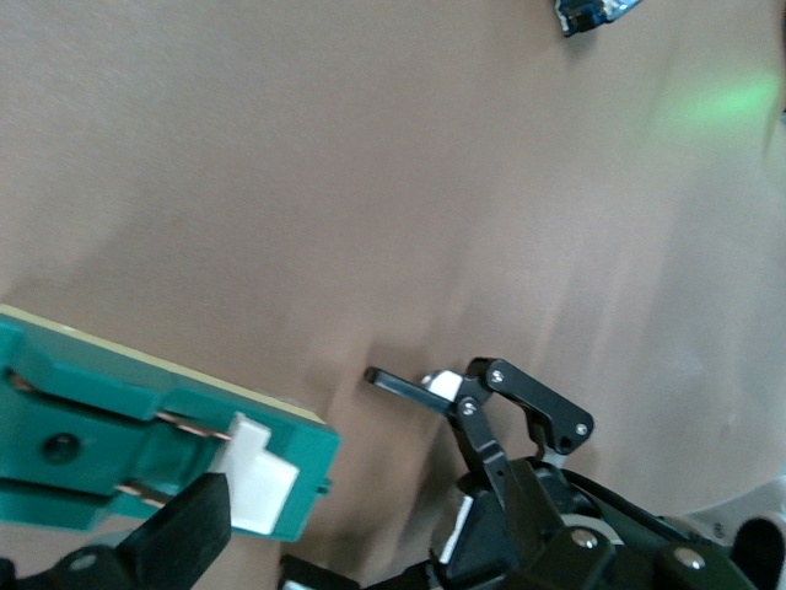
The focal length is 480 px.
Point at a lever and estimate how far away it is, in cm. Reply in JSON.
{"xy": [254, 486], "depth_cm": 15.1}
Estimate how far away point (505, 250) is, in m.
0.26
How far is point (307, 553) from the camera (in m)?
0.22
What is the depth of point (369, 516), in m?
0.23
